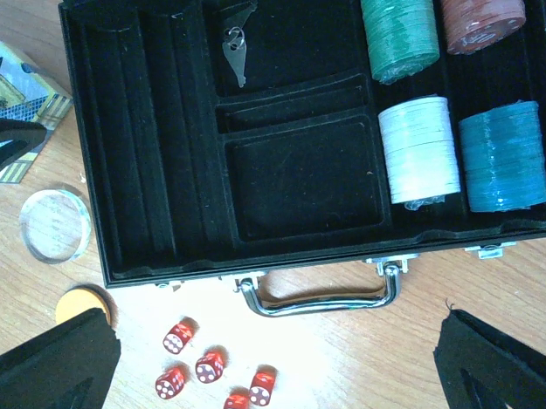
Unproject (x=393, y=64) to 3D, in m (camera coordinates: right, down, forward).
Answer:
(0.068, -0.079, 0.193)

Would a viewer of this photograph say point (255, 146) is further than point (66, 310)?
No

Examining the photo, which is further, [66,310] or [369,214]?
[66,310]

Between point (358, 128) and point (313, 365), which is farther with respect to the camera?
point (313, 365)

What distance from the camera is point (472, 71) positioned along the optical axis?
0.211 meters

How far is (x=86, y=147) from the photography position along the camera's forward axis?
0.239 metres

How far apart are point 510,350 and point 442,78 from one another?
0.184m

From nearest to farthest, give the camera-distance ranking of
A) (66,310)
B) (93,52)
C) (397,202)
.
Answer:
1. (397,202)
2. (93,52)
3. (66,310)

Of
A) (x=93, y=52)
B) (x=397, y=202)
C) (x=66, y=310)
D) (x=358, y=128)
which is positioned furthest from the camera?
(x=66, y=310)

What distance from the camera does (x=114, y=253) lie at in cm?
24.5

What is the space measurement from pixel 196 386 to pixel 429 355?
0.176 m

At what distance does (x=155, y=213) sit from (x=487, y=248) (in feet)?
0.718

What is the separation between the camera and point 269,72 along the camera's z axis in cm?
23.8

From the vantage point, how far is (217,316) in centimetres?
26.2

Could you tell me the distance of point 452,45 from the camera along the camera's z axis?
19.6 cm

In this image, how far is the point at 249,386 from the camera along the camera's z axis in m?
0.260

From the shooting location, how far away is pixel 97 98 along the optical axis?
0.249 metres

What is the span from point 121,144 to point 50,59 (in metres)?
0.101

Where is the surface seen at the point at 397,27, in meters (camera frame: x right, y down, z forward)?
(0.069, -0.098, 0.188)

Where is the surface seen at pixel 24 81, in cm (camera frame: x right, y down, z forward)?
(-18.9, -9.4, 25.6)

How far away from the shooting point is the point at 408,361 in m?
0.238

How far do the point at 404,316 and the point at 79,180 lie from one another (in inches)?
10.68

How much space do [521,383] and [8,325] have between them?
1.221 ft
